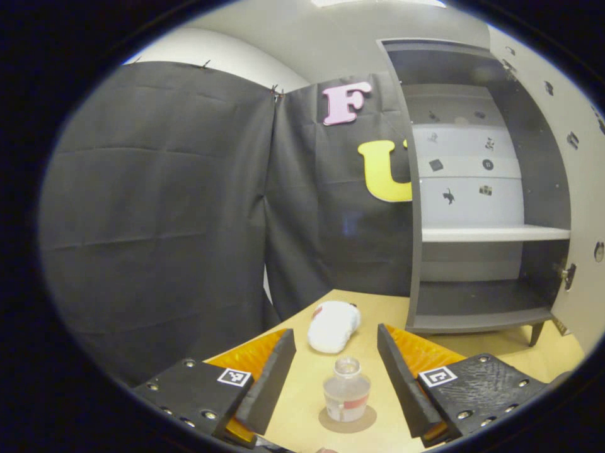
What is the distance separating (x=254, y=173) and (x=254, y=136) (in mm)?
280

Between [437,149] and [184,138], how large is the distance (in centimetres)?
106.6

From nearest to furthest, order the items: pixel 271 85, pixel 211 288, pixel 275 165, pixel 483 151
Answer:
pixel 483 151, pixel 211 288, pixel 275 165, pixel 271 85

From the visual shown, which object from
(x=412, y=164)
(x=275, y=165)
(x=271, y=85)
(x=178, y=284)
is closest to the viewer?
(x=412, y=164)

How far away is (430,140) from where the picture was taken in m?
0.49

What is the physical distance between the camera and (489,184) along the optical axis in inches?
15.96

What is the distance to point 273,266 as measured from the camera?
1.07 m

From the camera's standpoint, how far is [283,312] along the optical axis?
3.682 feet

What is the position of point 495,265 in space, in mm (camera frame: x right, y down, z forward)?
(583, 137, 398)

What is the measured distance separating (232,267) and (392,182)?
88.2cm

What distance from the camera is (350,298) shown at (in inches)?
32.21

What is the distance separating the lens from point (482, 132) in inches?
15.12

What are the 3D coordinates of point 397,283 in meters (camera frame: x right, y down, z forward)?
(0.401, 0.282, 0.767)

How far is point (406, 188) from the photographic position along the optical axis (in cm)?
72.3

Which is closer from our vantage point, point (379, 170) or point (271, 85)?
point (379, 170)

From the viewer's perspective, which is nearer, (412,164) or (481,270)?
(412,164)

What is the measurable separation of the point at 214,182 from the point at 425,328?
1039mm

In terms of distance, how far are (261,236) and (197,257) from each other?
0.37m

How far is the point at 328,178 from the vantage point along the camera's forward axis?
91.1cm

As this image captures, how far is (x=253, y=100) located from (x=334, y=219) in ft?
3.50

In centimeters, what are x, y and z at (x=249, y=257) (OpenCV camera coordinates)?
(-28.9, 18.3, 104.8)

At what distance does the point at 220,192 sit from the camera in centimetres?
94.9

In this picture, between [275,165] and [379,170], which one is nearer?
[379,170]
